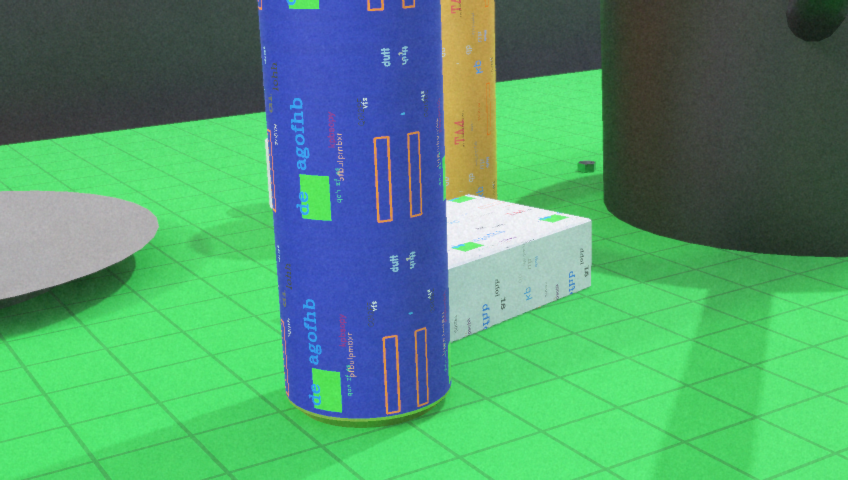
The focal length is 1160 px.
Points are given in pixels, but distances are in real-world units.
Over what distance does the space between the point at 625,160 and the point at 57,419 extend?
0.983 feet

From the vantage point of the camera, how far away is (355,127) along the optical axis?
323 millimetres

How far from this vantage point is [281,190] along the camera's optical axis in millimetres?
339

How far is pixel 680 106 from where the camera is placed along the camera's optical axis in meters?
0.514

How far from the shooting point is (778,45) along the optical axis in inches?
18.93

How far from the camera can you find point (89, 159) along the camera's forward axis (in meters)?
0.753

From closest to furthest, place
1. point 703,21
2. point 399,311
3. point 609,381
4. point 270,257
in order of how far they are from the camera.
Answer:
point 399,311, point 609,381, point 703,21, point 270,257

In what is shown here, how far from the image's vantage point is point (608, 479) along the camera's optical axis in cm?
31.6

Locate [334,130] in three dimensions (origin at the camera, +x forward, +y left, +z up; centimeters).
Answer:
(32.3, 2.5, 3.0)

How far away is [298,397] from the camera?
356 mm

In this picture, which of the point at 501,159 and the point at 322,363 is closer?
the point at 322,363

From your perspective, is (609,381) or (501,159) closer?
(609,381)

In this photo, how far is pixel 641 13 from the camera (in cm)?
52.2

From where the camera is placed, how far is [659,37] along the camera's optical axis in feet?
1.688

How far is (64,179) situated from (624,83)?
13.70 inches

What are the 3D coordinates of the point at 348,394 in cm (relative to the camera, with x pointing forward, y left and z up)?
(34.5, 2.2, -4.6)

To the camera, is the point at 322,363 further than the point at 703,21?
No

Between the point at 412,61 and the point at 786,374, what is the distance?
16.4cm

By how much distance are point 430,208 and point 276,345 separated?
0.357 ft

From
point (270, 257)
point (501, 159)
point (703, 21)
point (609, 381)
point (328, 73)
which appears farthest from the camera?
point (501, 159)

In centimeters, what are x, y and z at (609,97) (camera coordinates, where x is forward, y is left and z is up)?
(56.6, -9.0, 6.9)

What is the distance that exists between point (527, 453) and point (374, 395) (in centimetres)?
4.8

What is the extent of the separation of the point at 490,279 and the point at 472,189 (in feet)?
0.452
